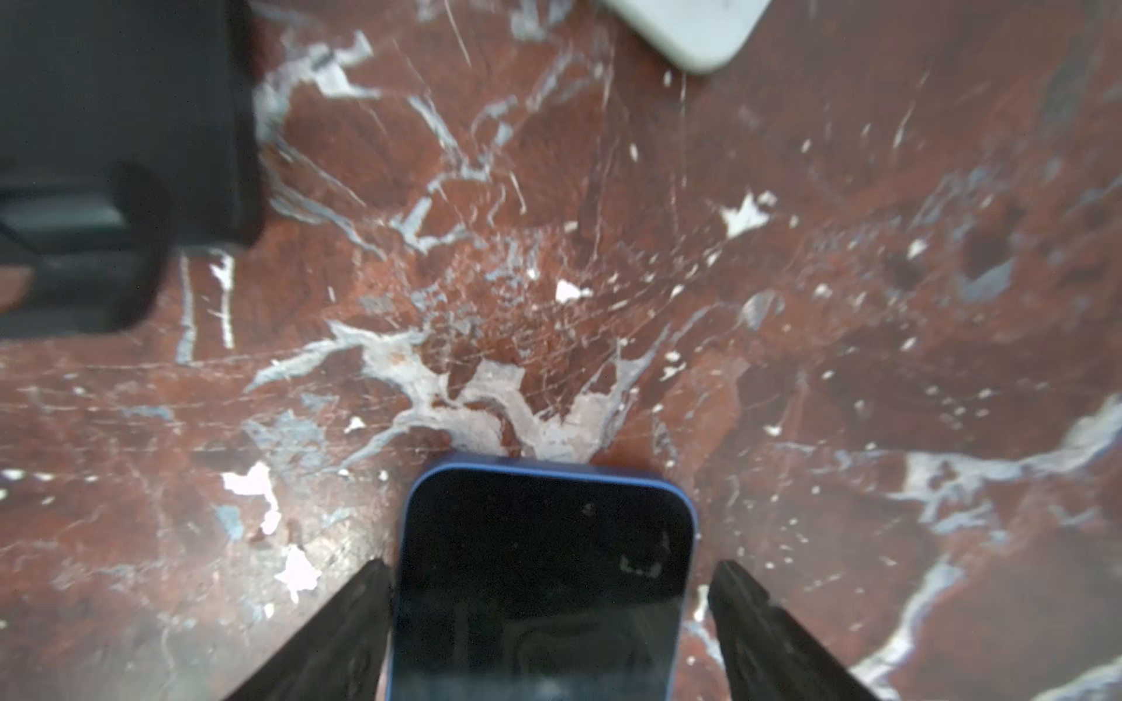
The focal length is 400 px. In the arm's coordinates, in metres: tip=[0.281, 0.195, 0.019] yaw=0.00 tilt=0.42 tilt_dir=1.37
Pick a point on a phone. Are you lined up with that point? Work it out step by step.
Phone: at (540, 582)
Going straight down, the gripper lands at: (550, 575)
Error right in the picture ≈ -0.002 m
Error up in the picture ≈ -0.001 m
Picture right, in the arm's axes = (cos(yaw), sin(yaw)) = (cos(0.00), sin(0.00)) = (1.000, 0.000)
Picture up, in the arm's axes = (-sin(yaw), cos(yaw)) = (0.000, 1.000)
Move = error right × picture right + error up × picture up = -0.002 × (1.000, 0.000) + (-0.001) × (0.000, 1.000) = (-0.002, -0.001) m
Goal = tip + move = (0.281, 0.195) + (-0.002, -0.001) = (0.279, 0.194) m
Length of the move = √((-0.002)² + (-0.001)²) = 0.002 m
Lined up (within 0.02 m)? 0.002 < 0.02, so yes
